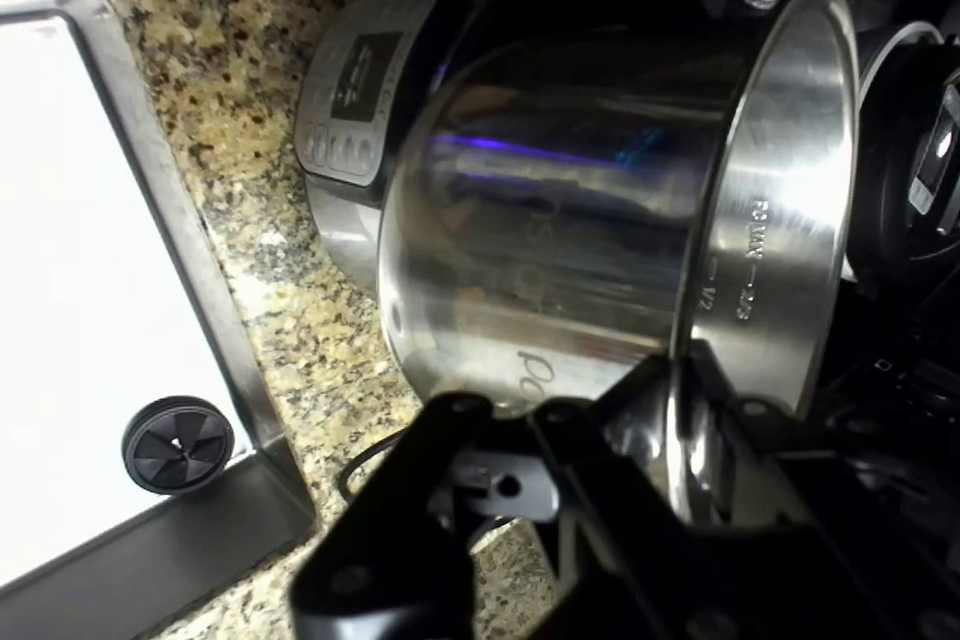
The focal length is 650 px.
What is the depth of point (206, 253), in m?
0.42
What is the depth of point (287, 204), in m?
0.43
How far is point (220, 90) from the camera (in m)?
0.39
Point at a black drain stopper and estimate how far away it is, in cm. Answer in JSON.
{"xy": [178, 444], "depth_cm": 55.6}
